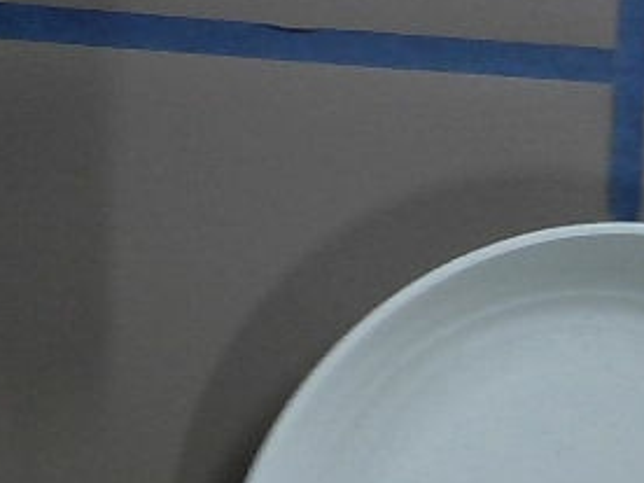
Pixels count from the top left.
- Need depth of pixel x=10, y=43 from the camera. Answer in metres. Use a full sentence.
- The distance from the camera to pixel x=10, y=43 is 0.288 m.
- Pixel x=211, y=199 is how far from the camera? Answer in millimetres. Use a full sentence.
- The camera sees pixel x=211, y=199 at a depth of 295 mm.
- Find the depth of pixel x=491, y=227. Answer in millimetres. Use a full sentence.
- The range from the camera to pixel x=491, y=227 is 305 mm.
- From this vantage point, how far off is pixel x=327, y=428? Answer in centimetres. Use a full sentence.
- The camera is separated from pixel x=327, y=428 by 28.0 cm.
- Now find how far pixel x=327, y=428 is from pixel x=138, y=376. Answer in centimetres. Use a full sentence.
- The distance of pixel x=138, y=376 from pixel x=327, y=428 is about 5.3 cm.
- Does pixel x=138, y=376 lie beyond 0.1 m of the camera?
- Yes
